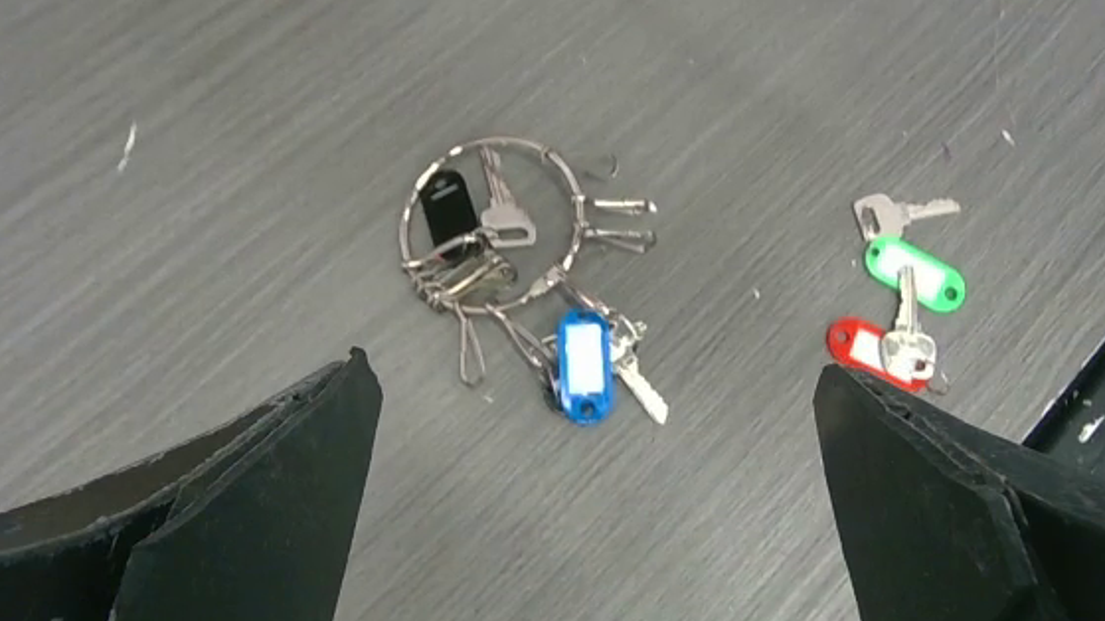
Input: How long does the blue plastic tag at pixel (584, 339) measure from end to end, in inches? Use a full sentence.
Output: Taking its longest dimension, the blue plastic tag at pixel (584, 339) measures about 1.8 inches.
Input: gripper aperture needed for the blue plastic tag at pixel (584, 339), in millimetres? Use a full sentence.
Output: A grasp on the blue plastic tag at pixel (584, 339) requires a jaw opening of about 21 millimetres.
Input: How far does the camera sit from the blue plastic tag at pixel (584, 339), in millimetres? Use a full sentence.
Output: The blue plastic tag at pixel (584, 339) sits 324 millimetres from the camera.
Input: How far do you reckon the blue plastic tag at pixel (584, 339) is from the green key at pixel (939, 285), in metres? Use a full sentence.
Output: The estimated distance from the green key at pixel (939, 285) to the blue plastic tag at pixel (584, 339) is 0.165 metres.
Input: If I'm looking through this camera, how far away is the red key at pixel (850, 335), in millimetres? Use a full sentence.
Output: The red key at pixel (850, 335) appears at a camera distance of 343 millimetres.
